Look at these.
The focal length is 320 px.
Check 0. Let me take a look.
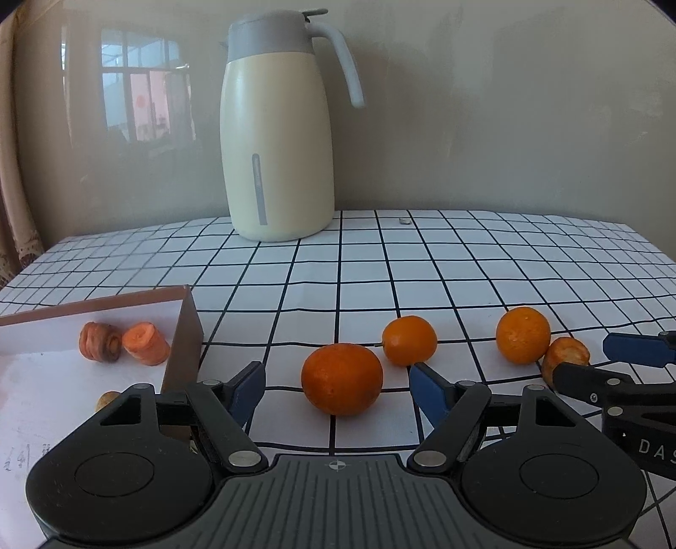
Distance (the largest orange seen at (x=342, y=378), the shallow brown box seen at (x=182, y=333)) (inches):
3.9
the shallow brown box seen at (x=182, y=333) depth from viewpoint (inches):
6.8
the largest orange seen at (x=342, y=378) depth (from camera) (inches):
6.0
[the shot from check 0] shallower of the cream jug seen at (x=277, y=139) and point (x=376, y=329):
point (x=376, y=329)
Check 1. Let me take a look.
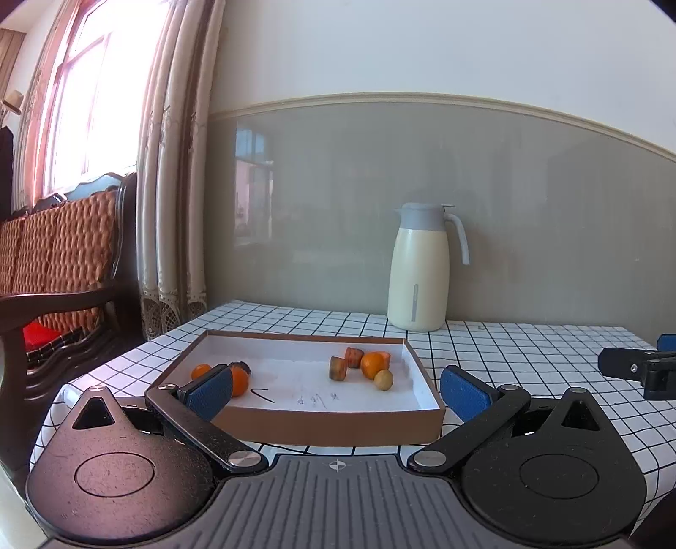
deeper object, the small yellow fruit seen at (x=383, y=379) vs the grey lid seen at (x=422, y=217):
grey lid
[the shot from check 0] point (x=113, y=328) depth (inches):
7.6
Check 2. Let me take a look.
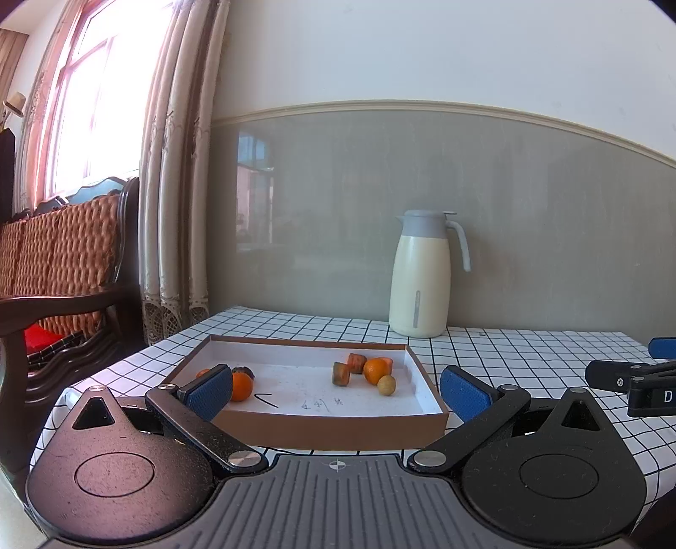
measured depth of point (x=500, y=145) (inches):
26.3
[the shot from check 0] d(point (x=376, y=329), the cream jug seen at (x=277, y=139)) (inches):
8.6
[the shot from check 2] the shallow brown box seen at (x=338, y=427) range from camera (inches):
11.9
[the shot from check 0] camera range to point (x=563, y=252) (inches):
12.8
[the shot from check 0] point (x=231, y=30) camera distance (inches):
9.7
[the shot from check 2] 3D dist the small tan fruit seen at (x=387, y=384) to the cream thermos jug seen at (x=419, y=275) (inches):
11.7
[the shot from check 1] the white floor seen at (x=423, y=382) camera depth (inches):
15.1
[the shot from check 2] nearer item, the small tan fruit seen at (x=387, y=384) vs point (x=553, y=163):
small tan fruit seen at (x=387, y=384)
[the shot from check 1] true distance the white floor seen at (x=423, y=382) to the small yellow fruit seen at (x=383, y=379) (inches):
2.3
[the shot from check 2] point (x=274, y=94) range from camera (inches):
30.6
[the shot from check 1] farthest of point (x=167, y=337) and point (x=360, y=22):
point (x=360, y=22)
